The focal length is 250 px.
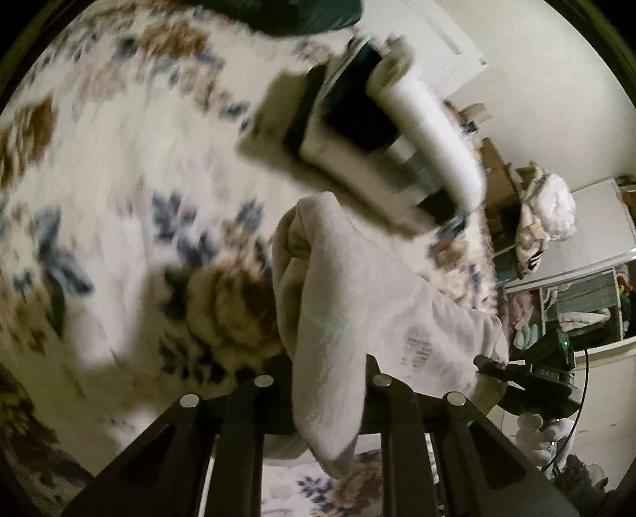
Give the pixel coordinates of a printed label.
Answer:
(417, 350)

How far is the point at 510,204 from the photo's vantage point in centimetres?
150.4

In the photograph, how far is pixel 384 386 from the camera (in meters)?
0.077

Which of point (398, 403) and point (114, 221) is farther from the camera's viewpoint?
point (114, 221)

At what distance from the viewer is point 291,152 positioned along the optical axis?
0.284 metres

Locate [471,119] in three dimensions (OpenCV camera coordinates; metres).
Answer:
(1.046, -1.036, 1.190)

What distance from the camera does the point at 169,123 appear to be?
0.184 metres

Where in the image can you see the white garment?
(349, 302)

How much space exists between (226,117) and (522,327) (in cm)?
300.7

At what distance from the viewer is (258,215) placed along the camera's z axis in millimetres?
240

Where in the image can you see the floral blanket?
[119,167]

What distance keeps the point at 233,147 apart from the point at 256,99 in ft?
0.318

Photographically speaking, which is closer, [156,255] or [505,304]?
[156,255]

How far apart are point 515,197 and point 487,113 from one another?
70.0 centimetres

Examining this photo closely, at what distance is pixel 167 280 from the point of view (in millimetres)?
178

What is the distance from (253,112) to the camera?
0.254 meters

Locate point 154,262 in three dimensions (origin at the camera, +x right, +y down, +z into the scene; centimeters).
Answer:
(-13.8, -0.7, 17.2)

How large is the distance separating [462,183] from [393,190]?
3.56 inches

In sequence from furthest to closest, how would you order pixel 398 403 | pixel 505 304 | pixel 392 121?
pixel 505 304 → pixel 392 121 → pixel 398 403

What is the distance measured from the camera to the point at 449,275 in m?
0.461
